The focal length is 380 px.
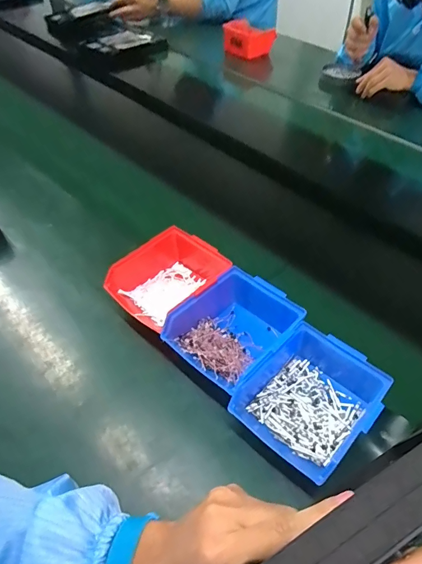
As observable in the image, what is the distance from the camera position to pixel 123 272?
0.530 metres

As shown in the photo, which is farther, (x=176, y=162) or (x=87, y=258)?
(x=176, y=162)

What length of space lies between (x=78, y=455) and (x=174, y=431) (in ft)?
0.336

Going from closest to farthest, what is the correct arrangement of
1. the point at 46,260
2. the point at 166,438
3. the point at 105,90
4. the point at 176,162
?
the point at 166,438, the point at 46,260, the point at 176,162, the point at 105,90

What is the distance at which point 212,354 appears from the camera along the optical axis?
1.492 ft

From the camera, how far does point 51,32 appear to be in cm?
153.5

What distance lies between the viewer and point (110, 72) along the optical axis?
129.6 cm

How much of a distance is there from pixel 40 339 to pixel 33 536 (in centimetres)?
28.6

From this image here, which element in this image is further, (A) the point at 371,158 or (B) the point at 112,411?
(A) the point at 371,158

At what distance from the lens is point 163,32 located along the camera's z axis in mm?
1629

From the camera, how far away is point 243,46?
1.257 metres

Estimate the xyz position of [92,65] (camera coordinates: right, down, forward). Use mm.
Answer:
(-355, -641, 1275)

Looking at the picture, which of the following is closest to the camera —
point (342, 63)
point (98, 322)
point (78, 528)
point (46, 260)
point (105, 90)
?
point (78, 528)

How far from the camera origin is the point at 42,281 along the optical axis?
59.2 cm

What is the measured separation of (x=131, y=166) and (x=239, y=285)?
44.3 centimetres

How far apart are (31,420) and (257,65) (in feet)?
4.249

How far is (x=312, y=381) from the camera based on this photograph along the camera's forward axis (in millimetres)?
449

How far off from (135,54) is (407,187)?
39.40 inches

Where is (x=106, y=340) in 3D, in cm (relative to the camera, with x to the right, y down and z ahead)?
(-13.6, 8.1, 50.4)

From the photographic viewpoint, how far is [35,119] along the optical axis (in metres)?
1.160

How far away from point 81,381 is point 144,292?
14.9cm

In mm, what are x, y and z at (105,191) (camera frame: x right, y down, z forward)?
(-212, -176, 824)

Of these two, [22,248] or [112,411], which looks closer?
[112,411]
